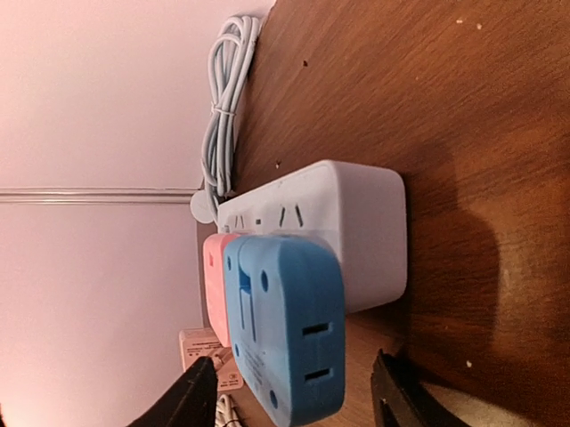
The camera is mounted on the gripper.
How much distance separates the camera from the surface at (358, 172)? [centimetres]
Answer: Around 7.9 centimetres
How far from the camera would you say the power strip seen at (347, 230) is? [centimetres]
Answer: Around 7.6 centimetres
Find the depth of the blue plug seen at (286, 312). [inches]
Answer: Around 2.5 inches
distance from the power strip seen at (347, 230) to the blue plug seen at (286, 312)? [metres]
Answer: Around 0.026 metres
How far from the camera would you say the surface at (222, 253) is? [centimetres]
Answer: Around 13.0 centimetres
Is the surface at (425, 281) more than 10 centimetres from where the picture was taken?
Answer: No
